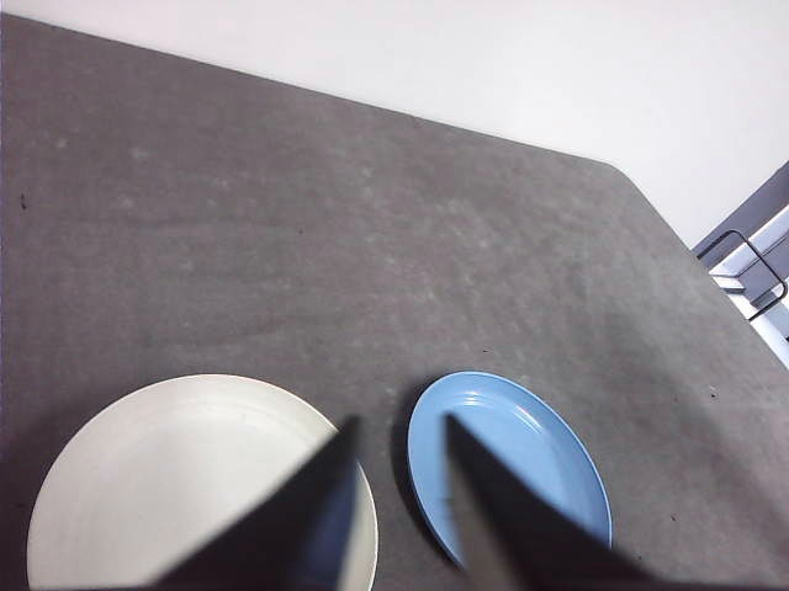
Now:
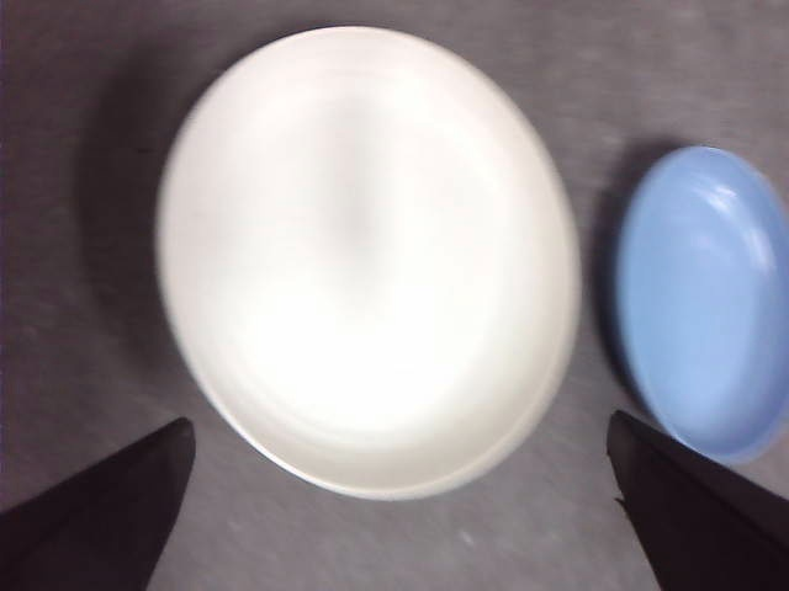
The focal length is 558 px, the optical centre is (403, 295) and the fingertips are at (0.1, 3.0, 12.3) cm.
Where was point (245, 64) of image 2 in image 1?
[84, 429]
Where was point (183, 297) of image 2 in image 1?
out of view
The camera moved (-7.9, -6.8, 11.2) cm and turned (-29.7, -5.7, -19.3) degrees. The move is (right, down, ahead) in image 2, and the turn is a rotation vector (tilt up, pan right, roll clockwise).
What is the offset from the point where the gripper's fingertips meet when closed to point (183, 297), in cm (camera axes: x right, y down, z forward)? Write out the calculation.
In image 1: out of view, so can't triangulate
Estimated depth ≈ 21.1 cm
Right of the camera = (x − centre x) × depth ÷ focal length = (183 − 403) × 21.1 ÷ 558 = -8.3 cm
Down from the camera = (y − centre y) × depth ÷ focal length = (297 − 295) × 21.1 ÷ 558 = 0.1 cm
Offset = (right, down, depth) − fingertips = (-8.3, 0.1, 21.1) − (0.1, 3.0, 12.3) = (-8.4, -2.9, 8.8) cm
Would closing now pinch that exact spot? no
